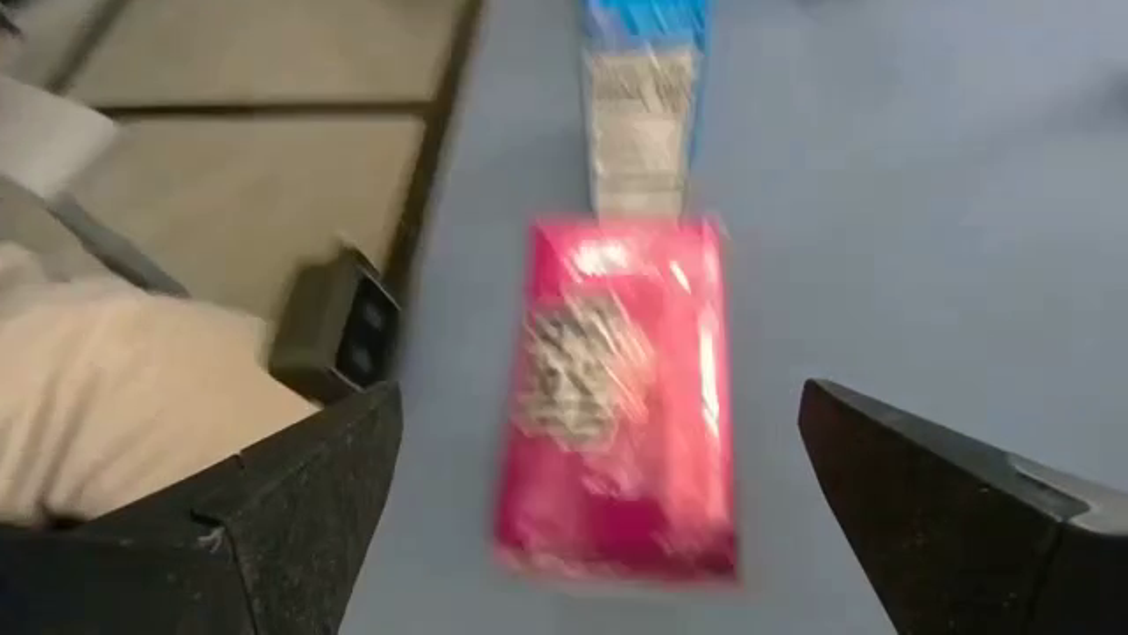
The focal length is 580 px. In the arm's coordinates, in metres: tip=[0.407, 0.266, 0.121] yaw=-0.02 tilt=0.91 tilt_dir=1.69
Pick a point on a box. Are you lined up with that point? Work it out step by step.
Box: at (621, 397)
Going straight down, the gripper lands at: (612, 418)
Gap right in the image ≈ 0.002 m
Gap up in the image ≈ 0.002 m
Image right, in the arm's axes = (cos(yaw), sin(yaw)) = (cos(-0.02), sin(-0.02)) = (1.000, -0.020)
Image up, in the arm's axes = (-sin(yaw), cos(yaw)) = (0.020, 1.000)
Move = gap right × image right + gap up × image up = 0.002 × (1.000, -0.020) + 0.002 × (0.020, 1.000) = (0.002, 0.002) m
Target = tip + move = (0.407, 0.266) + (0.002, 0.002) = (0.409, 0.268) m
Distance to move = √(0.002² + 0.002²) = 0.003 m
Lined up (within 0.02 m)? 0.003 < 0.02, so yes
